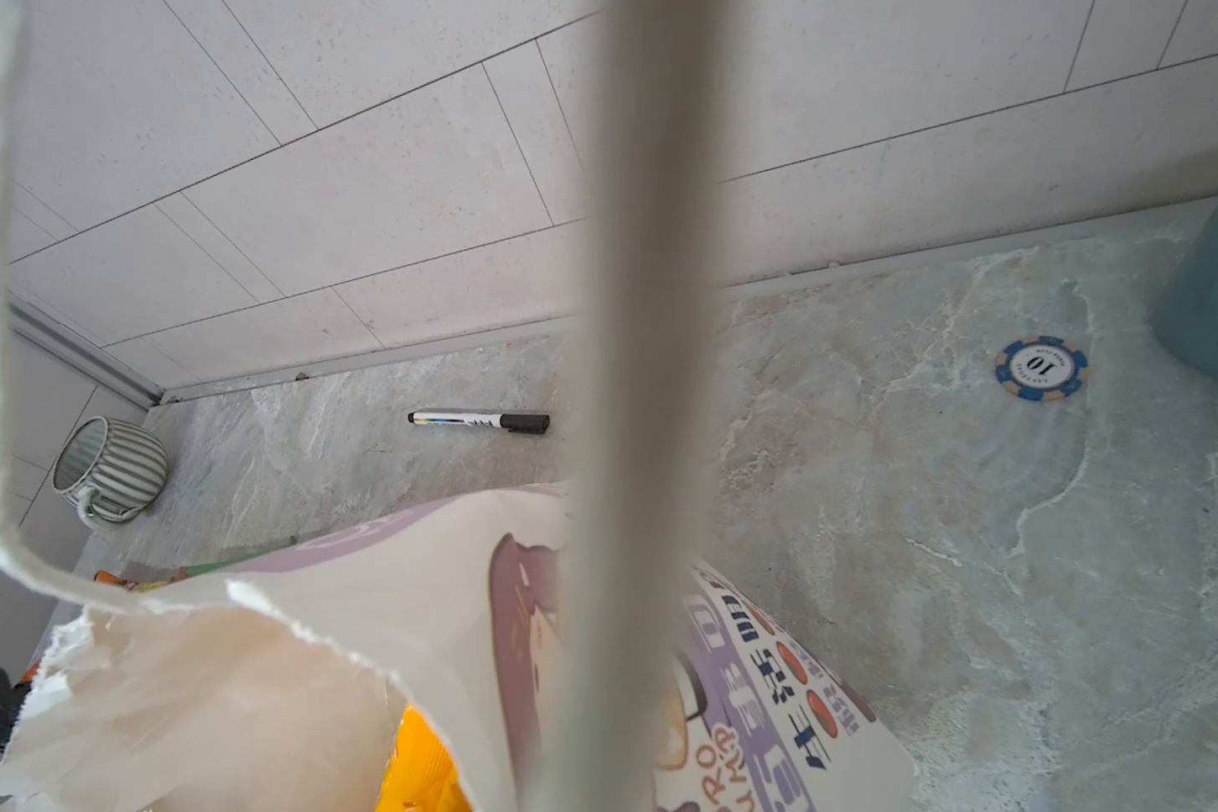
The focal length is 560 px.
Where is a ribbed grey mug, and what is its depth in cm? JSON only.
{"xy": [112, 467], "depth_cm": 59.9}
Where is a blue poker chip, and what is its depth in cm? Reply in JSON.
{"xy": [1043, 365], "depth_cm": 32.3}
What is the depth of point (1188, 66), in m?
0.29
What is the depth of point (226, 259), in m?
0.54
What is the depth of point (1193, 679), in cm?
24.8
